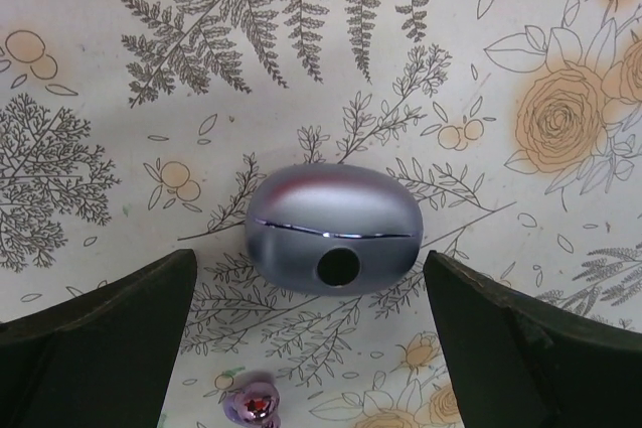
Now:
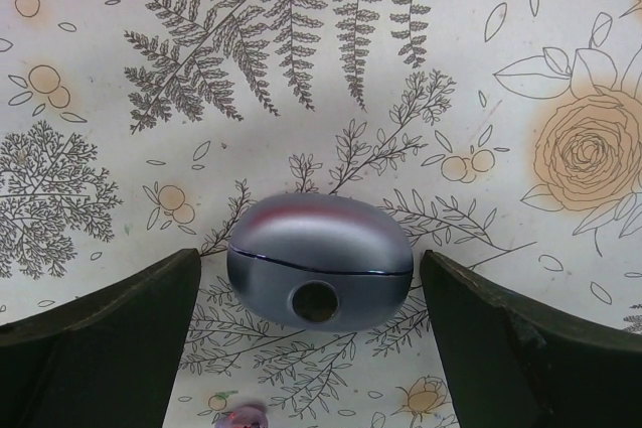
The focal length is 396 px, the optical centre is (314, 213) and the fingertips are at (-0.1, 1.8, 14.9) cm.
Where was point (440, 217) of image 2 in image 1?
[436, 183]
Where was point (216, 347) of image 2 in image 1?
[223, 326]
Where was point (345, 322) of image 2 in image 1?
[363, 284]
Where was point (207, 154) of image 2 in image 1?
[214, 128]
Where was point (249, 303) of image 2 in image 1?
[270, 274]
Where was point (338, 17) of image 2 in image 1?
out of view
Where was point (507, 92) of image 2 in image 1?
[495, 66]
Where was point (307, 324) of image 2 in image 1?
[328, 289]
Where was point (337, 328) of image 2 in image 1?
[352, 292]
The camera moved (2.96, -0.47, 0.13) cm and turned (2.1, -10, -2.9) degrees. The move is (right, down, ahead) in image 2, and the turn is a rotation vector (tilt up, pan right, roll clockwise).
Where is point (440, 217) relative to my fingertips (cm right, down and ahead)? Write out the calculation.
In image 1: (436, 183)
Lens distortion: small
Without the rotation = (436, 183) rotated by (-2.1, 10, 2.9) degrees = (518, 204)
Parallax in x = 518 - 440 = 78 px
Pixels from centre = 518 - 314 = 204 px
Depth = (focal length * move right - pixels from centre * move ahead) / parallax = (396 * 2.96 - 204 * 0.13) / 78 = (1172.16 - 26.52) / 78 = 1145.64 / 78 = 14.7 cm
Right of the camera = (x - centre x) * depth / focal length = (440 - 314) * 14.7 / 396 = 4.7 cm
Down from the camera = (y - centre y) * depth / focal length = (217 - 213) * 14.7 / 396 = 0.1 cm
Offset = (right, down, depth) - fingertips = (4.7, 0.1, 14.7) - (-0.1, 1.8, 14.9) = (4.8, -1.7, -0.2) cm
Would closing now pinch that exact spot? maybe
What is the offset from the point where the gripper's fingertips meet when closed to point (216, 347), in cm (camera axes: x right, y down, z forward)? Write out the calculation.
In image 1: (223, 326)
Lens distortion: small
Without the rotation = (223, 326) rotated by (-2.1, 10, 2.9) degrees = (287, 336)
Parallax in x = 287 - 216 = 71 px
Pixels from centre = 287 - 314 = -27 px
Depth = (focal length * move right - pixels from centre * move ahead) / parallax = (396 * 2.96 - (-27) * 0.13) / 71 = (1172.16 - (-3.51)) / 71 = 1175.67 / 71 = 16.6 cm
Right of the camera = (x - centre x) * depth / focal length = (216 - 314) * 16.6 / 396 = -4.1 cm
Down from the camera = (y - centre y) * depth / focal length = (347 - 213) * 16.6 / 396 = 5.6 cm
Offset = (right, down, depth) - fingertips = (-4.1, 5.6, 16.6) - (-0.1, 1.8, 14.9) = (-4.0, 3.8, 1.7) cm
Would closing now pinch that exact spot? no
